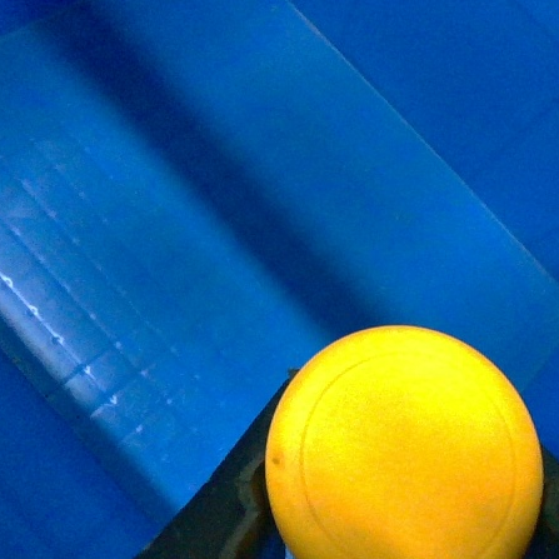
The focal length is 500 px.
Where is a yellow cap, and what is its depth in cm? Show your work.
Location: (404, 457)
Edges: (268, 448), (539, 448)
Size in the image = 539 - 268 = 271 px
True size: about 3.9 cm
Distance from the camera = focal length * true size / size in the image = 500 * 3.9 / 271 = 7.2 cm
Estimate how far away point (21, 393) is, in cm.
25.0
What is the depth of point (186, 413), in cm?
28.1
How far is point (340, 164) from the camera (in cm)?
34.4
